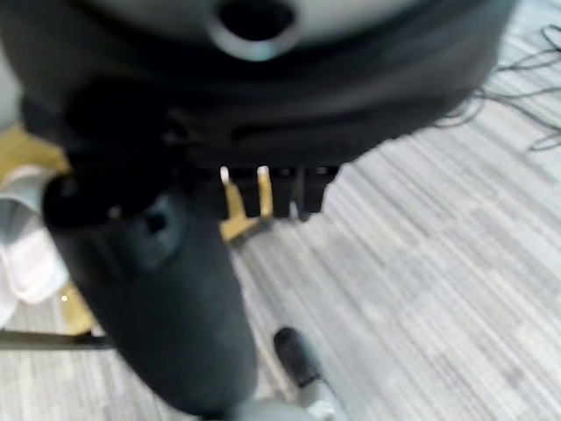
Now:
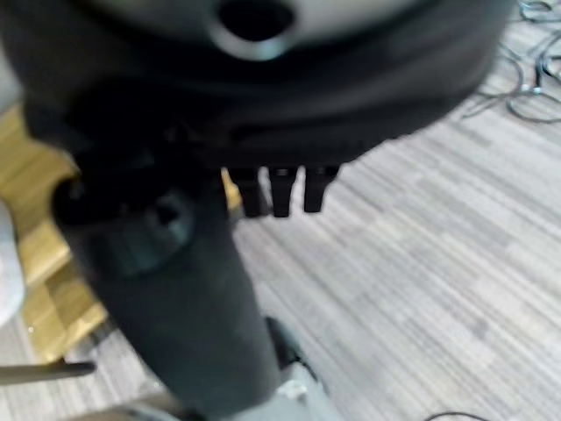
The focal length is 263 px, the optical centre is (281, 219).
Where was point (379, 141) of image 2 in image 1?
on the gripper
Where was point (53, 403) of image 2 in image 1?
[73, 370]
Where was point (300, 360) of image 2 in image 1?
[320, 377]
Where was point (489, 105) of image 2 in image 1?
[559, 138]
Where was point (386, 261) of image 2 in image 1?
[423, 289]
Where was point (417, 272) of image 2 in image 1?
[456, 306]
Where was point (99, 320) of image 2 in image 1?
hidden
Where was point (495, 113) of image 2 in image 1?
out of view
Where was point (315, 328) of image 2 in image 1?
[339, 345]
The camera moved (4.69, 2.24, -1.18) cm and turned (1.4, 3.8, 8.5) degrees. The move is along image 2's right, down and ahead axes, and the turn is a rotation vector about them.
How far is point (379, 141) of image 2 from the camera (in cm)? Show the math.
Same point in image 1: it moves with the camera, so can't triangulate
Estimated depth ≈ 6.3 cm
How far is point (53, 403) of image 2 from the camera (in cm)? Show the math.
Same point in image 1: (73, 370)
Lens distortion: too large to triangulate
Estimated depth ≈ 55.2 cm
